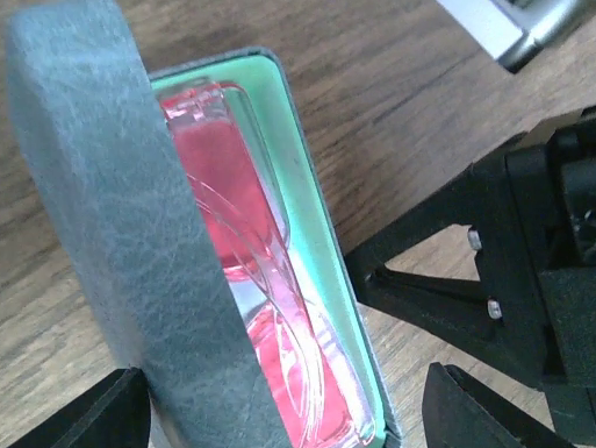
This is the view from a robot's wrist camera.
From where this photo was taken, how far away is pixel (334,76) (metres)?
0.181 metres
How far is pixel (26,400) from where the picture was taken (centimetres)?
13.8 centimetres
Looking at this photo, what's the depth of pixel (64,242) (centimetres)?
13.1 centimetres
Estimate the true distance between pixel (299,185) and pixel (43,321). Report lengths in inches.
3.7 inches
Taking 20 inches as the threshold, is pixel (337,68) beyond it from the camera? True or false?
False
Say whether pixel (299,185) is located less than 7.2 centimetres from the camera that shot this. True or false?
False
